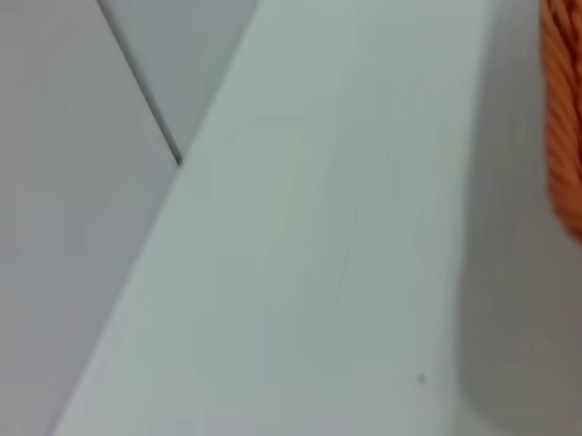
### how far apart the spot at pixel <452, 195> and the white tabletop at <317, 361>
Use inches. Reply in plain English.
From the spot at pixel <452, 195> to the white tabletop at <317, 361> it is 3.3 inches.

### Could you estimate how far the spot at pixel <346, 423> is from the camera, in inches? Reply in plain English.
Seen from the camera, the spot at pixel <346, 423> lies at a depth of 13.5 inches.

### Camera-to-spot at pixel <249, 269> range, in inches? Reply in plain English.
The distance between the lens and the spot at pixel <249, 269> is 15.6 inches.

### farther from camera: the spot at pixel <574, 89> or the spot at pixel <459, 303>? Reply in plain English.
Of the two, the spot at pixel <574, 89> and the spot at pixel <459, 303>, the farther is the spot at pixel <459, 303>.

### distance from camera to the spot at pixel <108, 33>, in inches? Reply in plain English.
The scene depth at the spot at pixel <108, 33> is 15.4 inches.

